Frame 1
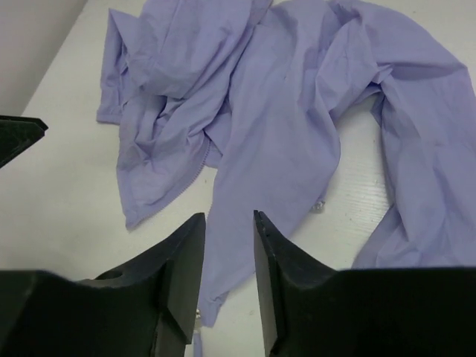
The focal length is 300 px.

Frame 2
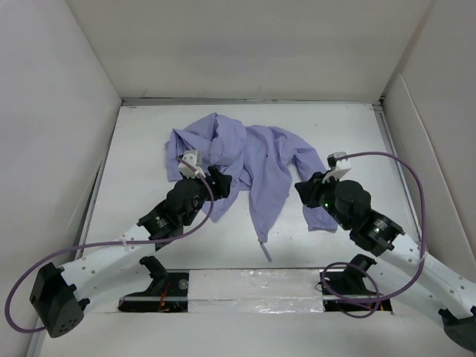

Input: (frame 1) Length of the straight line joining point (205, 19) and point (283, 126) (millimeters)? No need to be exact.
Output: 192 mm
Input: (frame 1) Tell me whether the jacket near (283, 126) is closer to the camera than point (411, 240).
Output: no
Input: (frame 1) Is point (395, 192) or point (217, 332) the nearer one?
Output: point (395, 192)
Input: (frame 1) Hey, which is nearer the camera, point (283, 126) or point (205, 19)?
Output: point (283, 126)
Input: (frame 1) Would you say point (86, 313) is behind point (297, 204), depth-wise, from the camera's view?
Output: no
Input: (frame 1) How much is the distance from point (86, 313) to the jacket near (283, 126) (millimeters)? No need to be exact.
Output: 312 mm
